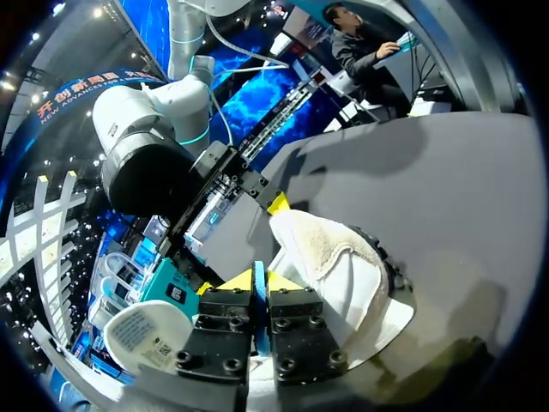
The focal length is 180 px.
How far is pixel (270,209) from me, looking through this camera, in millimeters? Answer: About 147 mm
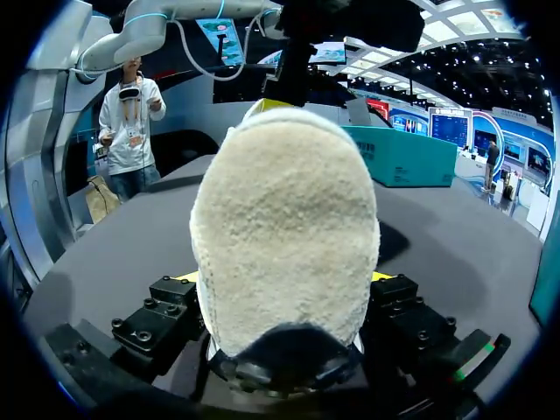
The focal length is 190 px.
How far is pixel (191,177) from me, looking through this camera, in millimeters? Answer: About 484 mm
